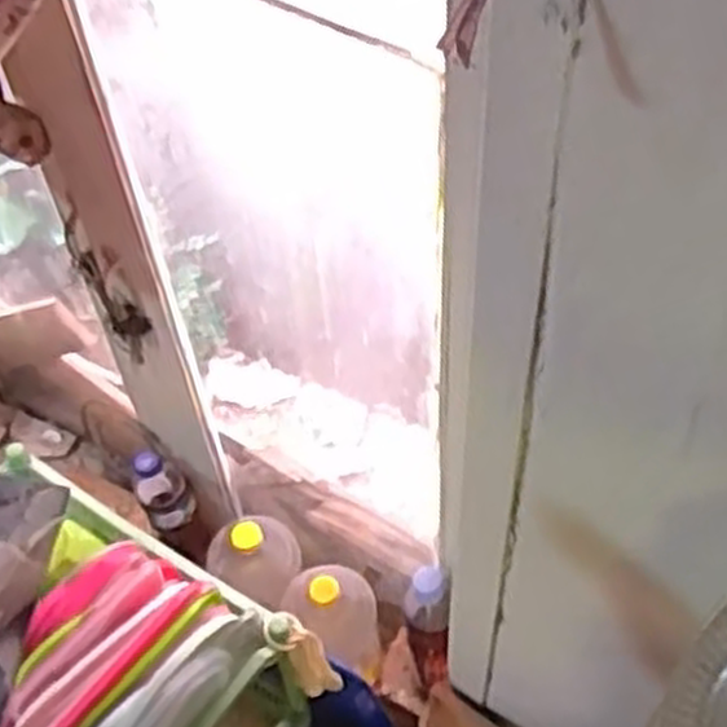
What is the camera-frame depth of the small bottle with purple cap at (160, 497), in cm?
128.8
